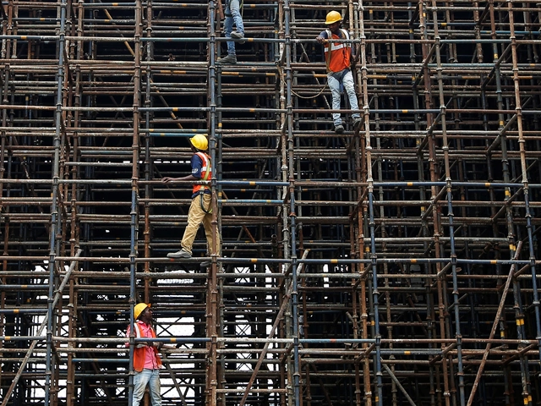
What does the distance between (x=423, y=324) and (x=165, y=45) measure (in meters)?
10.7

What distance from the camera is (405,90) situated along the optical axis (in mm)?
29157

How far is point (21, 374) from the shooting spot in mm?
24319

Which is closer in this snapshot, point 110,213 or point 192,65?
point 192,65

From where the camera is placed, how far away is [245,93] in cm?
2826

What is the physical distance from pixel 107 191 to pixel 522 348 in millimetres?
11450

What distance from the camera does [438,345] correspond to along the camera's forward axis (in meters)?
26.7

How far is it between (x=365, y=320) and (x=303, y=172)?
6.66m

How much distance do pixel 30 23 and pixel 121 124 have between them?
11.5ft

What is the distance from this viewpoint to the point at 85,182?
79.2ft

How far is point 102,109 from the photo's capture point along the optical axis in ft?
81.5

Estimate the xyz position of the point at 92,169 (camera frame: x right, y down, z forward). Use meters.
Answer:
(-4.22, -0.79, 29.60)

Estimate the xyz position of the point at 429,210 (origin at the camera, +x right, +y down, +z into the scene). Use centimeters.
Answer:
(328, 15, 2584)

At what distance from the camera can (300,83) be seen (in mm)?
29642

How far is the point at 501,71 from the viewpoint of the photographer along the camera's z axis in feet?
90.0

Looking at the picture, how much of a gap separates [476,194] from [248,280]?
20.1 ft

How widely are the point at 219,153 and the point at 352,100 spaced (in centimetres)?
302

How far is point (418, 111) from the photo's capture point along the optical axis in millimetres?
25602

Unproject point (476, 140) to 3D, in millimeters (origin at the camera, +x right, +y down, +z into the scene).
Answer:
(5026, -1518, 30658)

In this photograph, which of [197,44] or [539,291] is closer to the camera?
[539,291]

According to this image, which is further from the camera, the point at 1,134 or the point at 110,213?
the point at 110,213
